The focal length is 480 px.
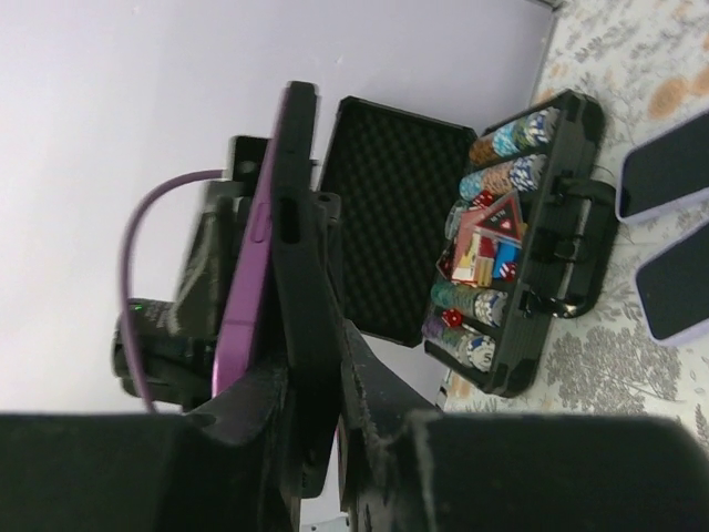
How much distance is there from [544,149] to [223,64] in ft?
1.542

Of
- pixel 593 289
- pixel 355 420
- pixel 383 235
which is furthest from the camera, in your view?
pixel 383 235

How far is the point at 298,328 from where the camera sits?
10.6 cm

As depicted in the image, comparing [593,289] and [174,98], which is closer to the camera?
[593,289]

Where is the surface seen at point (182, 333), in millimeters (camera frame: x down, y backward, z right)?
(32, -222, -82)

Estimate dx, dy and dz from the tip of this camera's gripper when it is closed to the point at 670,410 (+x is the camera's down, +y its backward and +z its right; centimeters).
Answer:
(8.7, -21.7, 24.4)

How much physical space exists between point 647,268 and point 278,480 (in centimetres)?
41.9

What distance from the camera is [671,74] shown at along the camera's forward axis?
1.493 ft

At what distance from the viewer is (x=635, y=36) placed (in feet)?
1.705

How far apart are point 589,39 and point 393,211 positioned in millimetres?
321

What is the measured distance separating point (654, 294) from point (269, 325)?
377 millimetres

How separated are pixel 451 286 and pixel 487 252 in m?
0.087

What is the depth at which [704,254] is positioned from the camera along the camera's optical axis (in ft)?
1.185

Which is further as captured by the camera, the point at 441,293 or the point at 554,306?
the point at 441,293

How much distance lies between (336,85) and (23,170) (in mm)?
482

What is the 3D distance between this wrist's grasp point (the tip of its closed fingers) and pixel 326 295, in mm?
38

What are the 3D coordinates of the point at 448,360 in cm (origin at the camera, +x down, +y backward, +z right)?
(12.0, -61.4, 11.7)

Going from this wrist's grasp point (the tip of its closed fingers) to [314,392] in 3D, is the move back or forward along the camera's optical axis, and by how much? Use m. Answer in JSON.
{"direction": "back", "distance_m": 0.045}

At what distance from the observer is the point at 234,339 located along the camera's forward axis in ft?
0.354

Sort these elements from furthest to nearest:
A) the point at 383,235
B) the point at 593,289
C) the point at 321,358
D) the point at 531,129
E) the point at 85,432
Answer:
the point at 383,235 > the point at 531,129 > the point at 593,289 > the point at 321,358 > the point at 85,432

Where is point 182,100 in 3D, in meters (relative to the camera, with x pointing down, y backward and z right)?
(-0.247, -0.700, -0.257)

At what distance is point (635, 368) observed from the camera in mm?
405

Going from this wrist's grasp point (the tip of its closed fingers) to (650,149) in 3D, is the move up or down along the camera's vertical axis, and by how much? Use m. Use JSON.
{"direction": "up", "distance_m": 0.124}

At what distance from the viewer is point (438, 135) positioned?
28.14 inches

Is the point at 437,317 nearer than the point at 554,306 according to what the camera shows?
No

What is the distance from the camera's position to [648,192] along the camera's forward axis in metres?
0.430

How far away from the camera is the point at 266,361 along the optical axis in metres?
0.106
